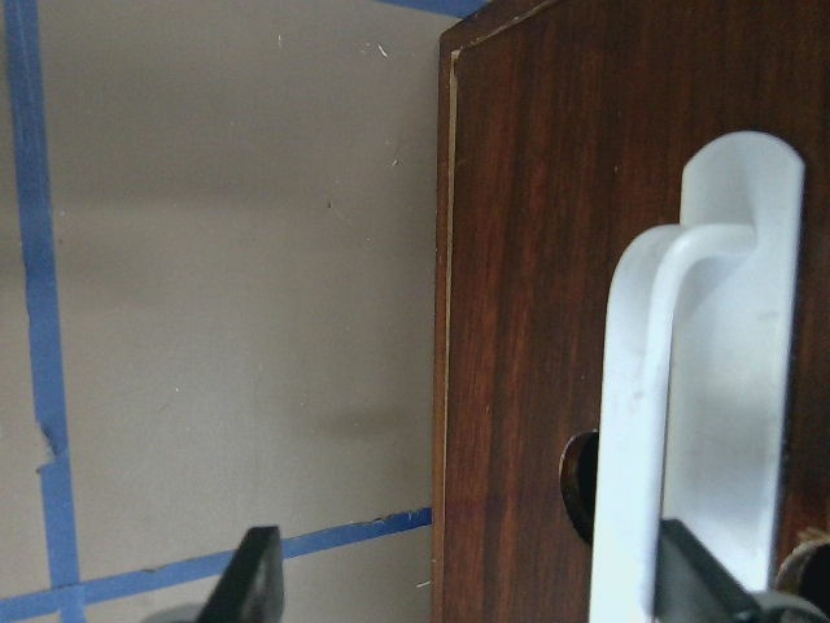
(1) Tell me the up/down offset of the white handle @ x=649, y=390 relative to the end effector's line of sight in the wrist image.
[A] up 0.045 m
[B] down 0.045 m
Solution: A
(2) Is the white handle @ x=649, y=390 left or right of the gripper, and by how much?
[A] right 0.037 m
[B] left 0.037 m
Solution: A
